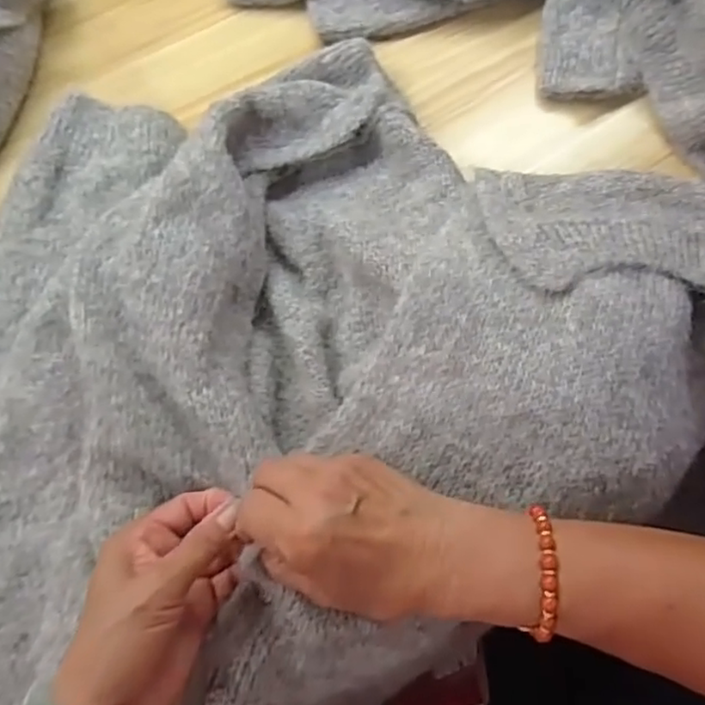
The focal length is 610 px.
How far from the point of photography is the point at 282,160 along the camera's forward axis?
1.699ft

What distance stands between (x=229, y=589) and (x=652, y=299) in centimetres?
31.8

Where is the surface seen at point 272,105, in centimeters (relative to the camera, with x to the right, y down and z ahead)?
(-6.8, -21.5, 51.8)

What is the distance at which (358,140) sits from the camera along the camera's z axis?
0.527m

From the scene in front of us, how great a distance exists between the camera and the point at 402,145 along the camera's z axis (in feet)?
1.634

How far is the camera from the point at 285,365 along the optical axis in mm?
480

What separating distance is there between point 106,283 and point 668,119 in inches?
18.48

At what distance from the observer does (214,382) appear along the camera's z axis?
0.430m

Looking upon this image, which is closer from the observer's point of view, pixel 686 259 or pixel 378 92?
pixel 686 259

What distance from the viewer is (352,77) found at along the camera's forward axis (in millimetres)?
545

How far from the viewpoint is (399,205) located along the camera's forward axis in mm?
498

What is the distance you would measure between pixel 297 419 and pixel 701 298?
29.6 centimetres

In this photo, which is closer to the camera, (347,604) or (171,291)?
(347,604)

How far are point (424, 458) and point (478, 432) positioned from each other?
3.8 centimetres

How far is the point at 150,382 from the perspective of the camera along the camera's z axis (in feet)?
1.466

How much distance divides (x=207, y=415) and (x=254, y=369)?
5.5 centimetres

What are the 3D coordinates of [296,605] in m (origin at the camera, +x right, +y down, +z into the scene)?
(-0.028, 0.139, 0.390)

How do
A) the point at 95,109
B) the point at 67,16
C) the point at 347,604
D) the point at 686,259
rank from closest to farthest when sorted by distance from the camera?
the point at 347,604 → the point at 686,259 → the point at 95,109 → the point at 67,16

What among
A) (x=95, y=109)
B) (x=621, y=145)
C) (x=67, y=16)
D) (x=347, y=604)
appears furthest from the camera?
(x=67, y=16)

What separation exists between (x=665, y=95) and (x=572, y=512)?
37.0 centimetres

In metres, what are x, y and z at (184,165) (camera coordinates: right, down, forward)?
(-0.124, -0.142, 0.467)

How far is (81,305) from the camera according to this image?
1.474ft
